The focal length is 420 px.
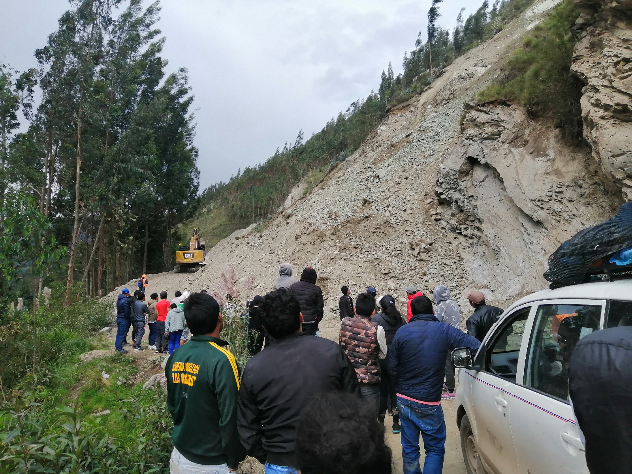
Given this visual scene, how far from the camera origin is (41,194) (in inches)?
903

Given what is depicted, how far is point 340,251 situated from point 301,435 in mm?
17980

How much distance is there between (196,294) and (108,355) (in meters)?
8.31

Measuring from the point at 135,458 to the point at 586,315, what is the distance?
3.90m

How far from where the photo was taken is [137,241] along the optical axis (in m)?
34.9

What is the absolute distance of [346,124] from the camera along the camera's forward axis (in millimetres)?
60281

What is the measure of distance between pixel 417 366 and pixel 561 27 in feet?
49.1

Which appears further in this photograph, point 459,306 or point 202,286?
point 202,286

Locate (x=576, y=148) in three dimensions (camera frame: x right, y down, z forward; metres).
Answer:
(8.24, -2.79, 13.29)

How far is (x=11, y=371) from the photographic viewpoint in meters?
7.95

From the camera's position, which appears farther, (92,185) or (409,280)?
(92,185)

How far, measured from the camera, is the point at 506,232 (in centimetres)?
1427

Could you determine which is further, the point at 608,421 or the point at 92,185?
the point at 92,185

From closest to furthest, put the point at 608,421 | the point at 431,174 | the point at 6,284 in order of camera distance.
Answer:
1. the point at 608,421
2. the point at 6,284
3. the point at 431,174

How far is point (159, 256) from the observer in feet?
132

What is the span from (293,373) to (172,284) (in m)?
25.0

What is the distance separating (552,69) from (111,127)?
2246cm

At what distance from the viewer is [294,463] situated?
223 cm

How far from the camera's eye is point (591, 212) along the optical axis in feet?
39.7

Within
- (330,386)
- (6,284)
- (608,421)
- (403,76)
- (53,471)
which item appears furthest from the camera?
(403,76)

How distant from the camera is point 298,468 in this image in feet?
4.88

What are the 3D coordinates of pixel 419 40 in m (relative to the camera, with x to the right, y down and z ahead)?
(13.95, -26.59, 56.75)

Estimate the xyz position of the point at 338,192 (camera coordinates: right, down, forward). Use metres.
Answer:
(1.29, -2.55, 24.38)
